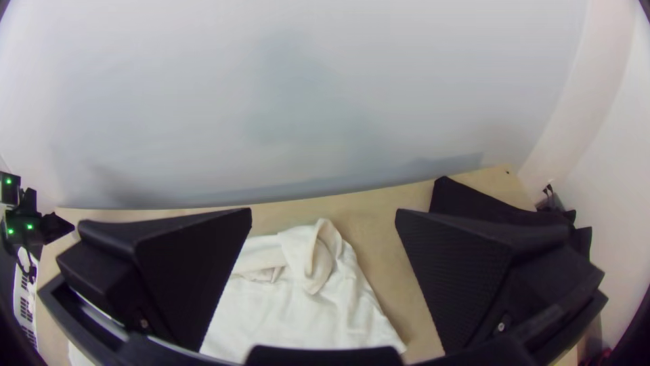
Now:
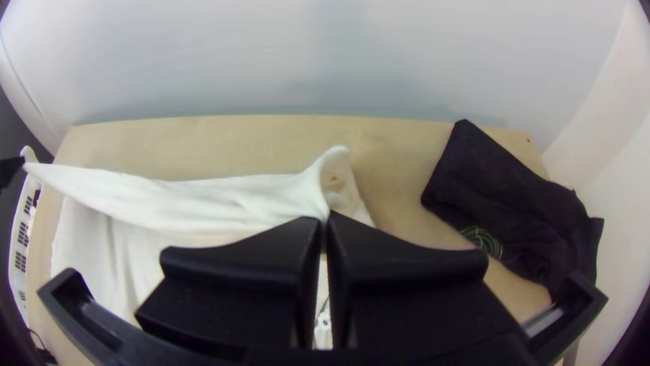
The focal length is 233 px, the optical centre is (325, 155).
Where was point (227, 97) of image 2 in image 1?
[206, 185]
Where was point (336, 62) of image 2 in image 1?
[310, 142]
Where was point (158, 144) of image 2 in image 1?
hidden
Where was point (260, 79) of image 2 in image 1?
[236, 167]
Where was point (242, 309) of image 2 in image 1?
on the gripper
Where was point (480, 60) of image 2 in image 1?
[451, 109]
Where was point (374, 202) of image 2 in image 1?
[369, 278]
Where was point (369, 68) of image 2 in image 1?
[343, 142]
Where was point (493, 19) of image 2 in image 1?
[461, 68]
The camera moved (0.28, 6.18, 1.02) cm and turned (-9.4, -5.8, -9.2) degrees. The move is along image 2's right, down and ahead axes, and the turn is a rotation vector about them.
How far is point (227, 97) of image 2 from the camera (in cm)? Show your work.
Match in image 1: (206, 185)
Lens distortion: too large to triangulate
Estimated depth ≈ 37.3 cm
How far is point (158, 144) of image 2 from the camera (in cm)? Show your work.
Match in image 1: hidden, so can't triangulate
Estimated depth ≈ 31.9 cm
